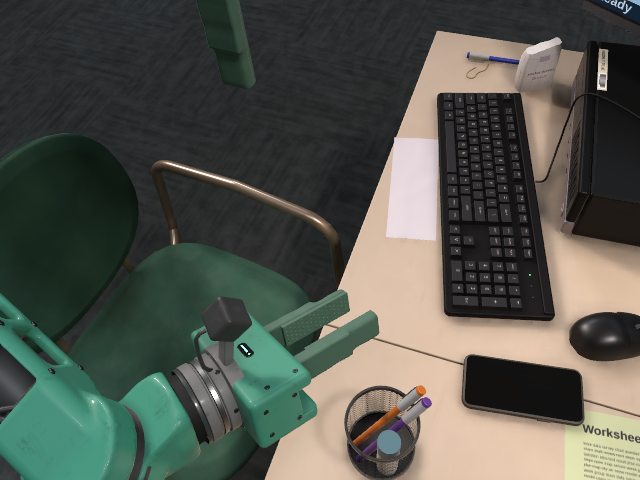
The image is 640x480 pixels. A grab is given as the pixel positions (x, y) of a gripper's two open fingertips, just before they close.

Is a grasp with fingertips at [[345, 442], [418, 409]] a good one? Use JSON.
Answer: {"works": false, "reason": "finger_hits_object"}

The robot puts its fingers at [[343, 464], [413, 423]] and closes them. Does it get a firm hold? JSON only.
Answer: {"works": false, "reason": "finger_hits_object"}

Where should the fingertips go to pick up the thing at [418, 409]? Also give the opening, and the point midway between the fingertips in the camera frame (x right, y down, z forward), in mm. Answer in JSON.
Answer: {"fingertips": [[344, 411], [422, 440]], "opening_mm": 90, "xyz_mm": [69, 205, 634]}

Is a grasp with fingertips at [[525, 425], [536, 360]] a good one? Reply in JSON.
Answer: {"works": true}

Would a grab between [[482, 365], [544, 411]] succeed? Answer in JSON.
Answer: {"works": false, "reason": "too_narrow"}

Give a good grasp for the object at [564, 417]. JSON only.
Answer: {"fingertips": [[520, 357], [527, 424]]}

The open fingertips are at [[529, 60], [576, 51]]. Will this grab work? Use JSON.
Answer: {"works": false, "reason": "finger_hits_object"}

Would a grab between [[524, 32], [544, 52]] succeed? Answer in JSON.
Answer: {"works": false, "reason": "finger_hits_object"}

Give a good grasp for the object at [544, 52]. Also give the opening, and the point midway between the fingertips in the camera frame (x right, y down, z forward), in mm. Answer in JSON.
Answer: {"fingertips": [[516, 65], [563, 56]], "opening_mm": 85, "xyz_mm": [380, -309, 989]}

